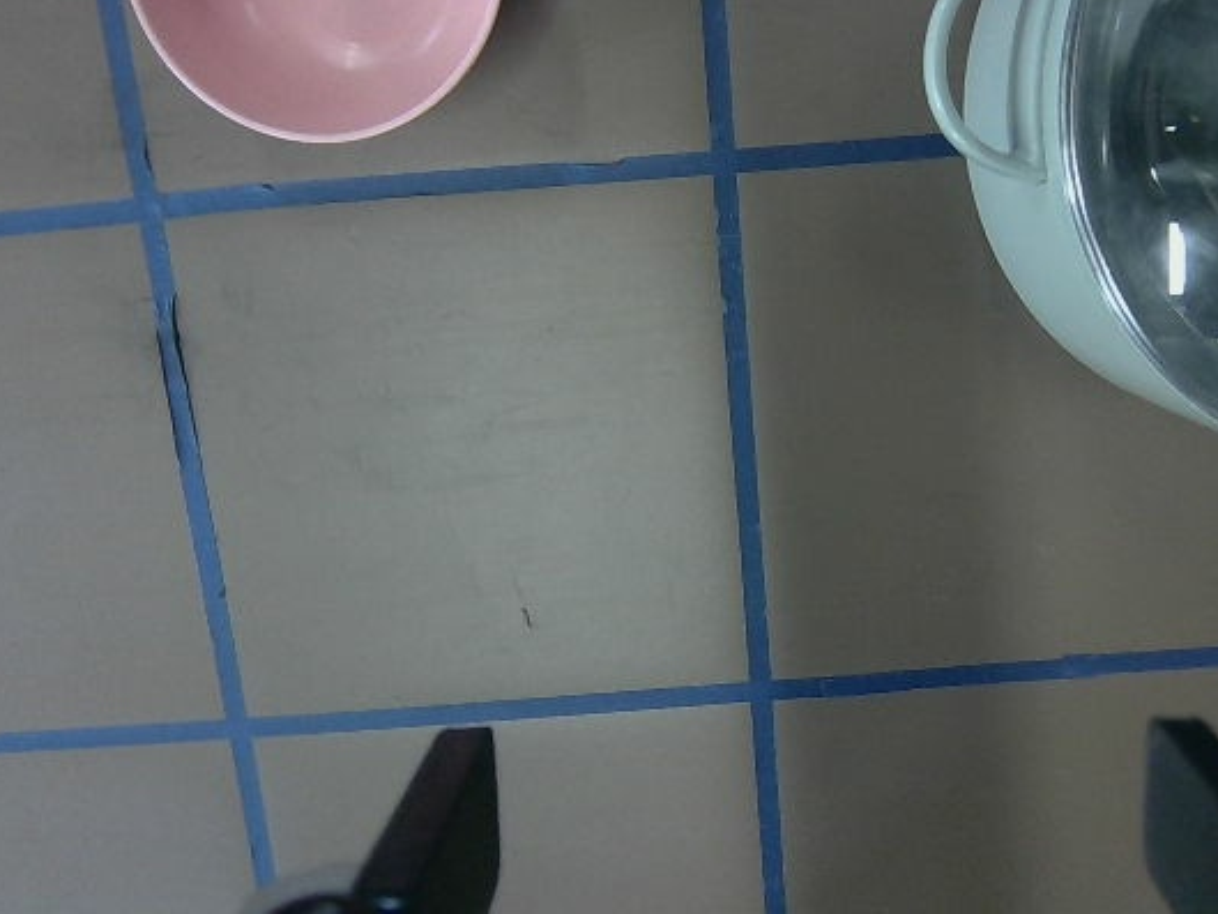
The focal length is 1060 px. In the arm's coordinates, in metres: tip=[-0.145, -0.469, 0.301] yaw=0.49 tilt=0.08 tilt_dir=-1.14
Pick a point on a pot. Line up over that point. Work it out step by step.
Pot: pixel (1014, 235)
Going straight down, the gripper lands at: (761, 372)
Gap right in the picture ≈ 0.087 m
Gap up in the picture ≈ 0.061 m
Picture right, in the arm's axes = (cos(yaw), sin(yaw)) = (cos(0.49), sin(0.49)) = (0.882, 0.471)
Picture up, in the arm's axes = (-sin(yaw), cos(yaw)) = (-0.471, 0.882)
Move = gap right × picture right + gap up × picture up = 0.087 × (0.882, 0.471) + 0.061 × (-0.471, 0.882) = (0.048, 0.095) m
Goal = tip + move = (-0.145, -0.469) + (0.048, 0.095) = (-0.097, -0.374) m
Length of the move = √(0.048² + 0.095²) = 0.106 m
Lined up before the move (within 0.02 m)? 0.106 ≥ 0.02, so no
